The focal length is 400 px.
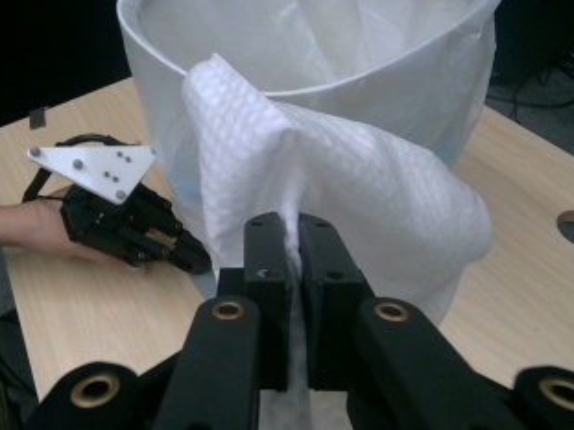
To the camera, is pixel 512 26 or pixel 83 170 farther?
pixel 512 26

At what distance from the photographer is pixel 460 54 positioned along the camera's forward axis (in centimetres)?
20.7

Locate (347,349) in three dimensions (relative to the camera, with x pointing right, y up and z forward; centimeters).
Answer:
(1.2, -2.6, 8.0)

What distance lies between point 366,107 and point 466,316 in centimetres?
25.4

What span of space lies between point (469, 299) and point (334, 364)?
1.104 feet

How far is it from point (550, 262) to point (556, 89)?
162.0cm

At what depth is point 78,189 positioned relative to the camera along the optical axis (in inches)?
12.22

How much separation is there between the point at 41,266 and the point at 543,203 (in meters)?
0.529

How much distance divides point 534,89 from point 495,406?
1970mm

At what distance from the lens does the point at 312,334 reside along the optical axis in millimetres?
80

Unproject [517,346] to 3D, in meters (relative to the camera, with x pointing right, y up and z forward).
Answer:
(0.190, -0.109, 0.352)

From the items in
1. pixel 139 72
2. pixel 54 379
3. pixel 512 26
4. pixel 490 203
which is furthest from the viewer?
pixel 512 26

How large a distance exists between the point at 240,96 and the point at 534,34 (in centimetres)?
178.2

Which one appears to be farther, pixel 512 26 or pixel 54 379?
pixel 512 26

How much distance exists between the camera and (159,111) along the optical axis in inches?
8.71

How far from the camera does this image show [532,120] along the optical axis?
62.49 inches

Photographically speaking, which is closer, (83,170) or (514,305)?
(83,170)

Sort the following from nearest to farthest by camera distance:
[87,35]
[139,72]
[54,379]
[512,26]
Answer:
[139,72], [54,379], [87,35], [512,26]

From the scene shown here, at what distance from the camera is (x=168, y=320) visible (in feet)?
1.187

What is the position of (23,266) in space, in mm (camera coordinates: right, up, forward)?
(-278, -55, 394)

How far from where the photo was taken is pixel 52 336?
349 mm

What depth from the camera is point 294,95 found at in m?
0.171

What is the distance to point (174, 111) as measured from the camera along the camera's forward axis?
208 mm
